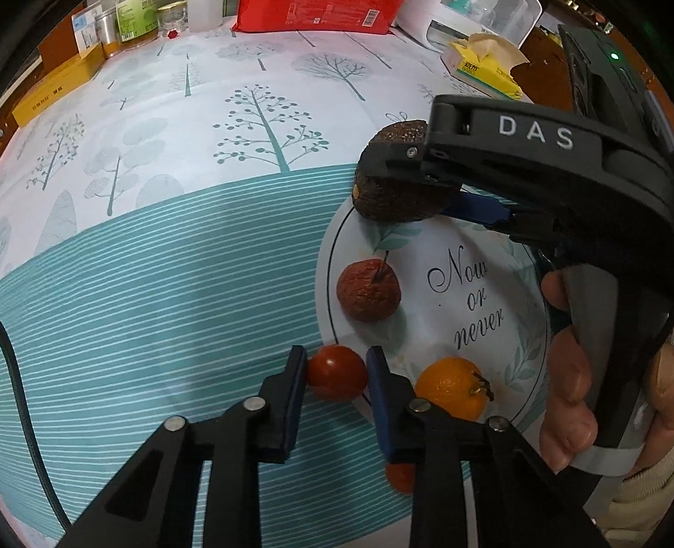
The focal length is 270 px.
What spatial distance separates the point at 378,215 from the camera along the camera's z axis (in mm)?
146

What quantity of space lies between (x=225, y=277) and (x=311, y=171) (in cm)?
9.0

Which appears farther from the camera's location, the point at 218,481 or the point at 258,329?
the point at 258,329

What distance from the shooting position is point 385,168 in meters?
0.118

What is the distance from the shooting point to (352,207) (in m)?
0.164

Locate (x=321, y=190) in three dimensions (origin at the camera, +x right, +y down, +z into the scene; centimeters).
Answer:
(-1.0, -5.4, 16.4)

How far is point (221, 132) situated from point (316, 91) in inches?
4.03

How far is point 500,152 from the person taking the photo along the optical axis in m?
0.054

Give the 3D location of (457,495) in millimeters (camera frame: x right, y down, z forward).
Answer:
(28, 49, 39)

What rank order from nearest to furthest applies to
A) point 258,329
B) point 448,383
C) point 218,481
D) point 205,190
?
point 218,481
point 448,383
point 258,329
point 205,190

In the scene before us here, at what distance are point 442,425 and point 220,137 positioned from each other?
21.2 centimetres

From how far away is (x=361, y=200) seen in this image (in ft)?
0.477

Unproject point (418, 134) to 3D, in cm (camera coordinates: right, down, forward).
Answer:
(4.3, -7.5, 12.3)

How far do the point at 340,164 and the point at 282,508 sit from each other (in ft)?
0.702

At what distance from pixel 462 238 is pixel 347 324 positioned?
10.8cm

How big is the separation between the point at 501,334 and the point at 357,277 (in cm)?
11.8

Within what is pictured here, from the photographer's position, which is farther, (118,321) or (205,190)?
(205,190)

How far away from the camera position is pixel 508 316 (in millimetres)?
163

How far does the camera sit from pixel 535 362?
0.511 feet

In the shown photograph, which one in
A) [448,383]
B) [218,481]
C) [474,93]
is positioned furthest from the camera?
[474,93]

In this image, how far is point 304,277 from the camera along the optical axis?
14.0cm

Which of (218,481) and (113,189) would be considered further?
(113,189)

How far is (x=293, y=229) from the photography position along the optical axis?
149mm
